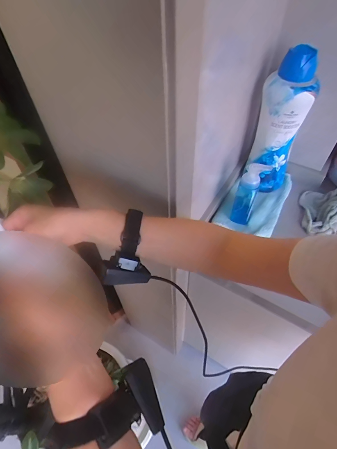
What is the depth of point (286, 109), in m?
0.62
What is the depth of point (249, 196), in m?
0.63
